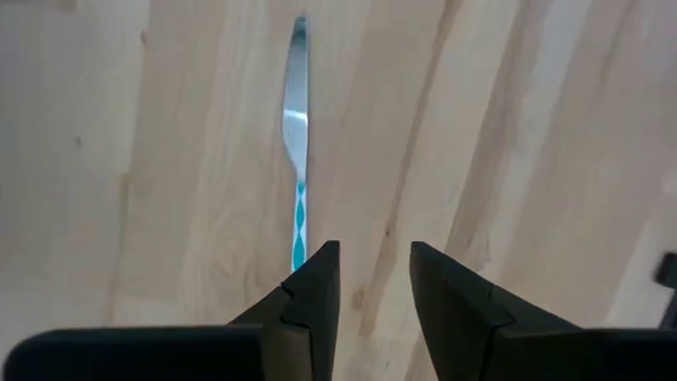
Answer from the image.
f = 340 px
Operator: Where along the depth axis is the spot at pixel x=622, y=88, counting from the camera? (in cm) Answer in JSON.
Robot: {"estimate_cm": 23.3}
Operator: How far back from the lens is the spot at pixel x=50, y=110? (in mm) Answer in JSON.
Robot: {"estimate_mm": 233}
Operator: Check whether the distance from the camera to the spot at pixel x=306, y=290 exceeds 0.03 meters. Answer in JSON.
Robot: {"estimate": true}
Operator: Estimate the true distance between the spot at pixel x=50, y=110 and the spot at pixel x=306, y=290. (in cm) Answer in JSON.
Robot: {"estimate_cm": 26.3}
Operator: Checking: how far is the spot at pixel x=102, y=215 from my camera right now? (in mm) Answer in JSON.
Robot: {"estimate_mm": 248}
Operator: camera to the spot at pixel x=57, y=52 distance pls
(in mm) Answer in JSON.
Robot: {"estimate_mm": 225}
